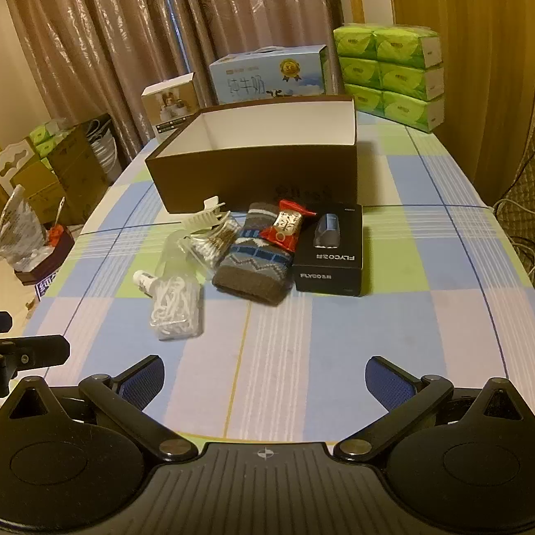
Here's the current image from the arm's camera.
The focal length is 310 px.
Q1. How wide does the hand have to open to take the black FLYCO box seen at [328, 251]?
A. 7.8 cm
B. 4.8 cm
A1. A

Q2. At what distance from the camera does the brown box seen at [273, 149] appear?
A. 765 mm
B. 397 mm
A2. B

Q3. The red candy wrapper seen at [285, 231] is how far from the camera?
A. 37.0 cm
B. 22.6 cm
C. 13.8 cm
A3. A

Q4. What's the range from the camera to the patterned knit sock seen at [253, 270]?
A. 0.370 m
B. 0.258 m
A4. A

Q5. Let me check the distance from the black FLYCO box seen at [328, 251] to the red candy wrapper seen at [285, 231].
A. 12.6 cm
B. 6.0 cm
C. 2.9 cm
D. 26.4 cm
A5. B

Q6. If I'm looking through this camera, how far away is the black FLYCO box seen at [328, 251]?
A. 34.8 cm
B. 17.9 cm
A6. A

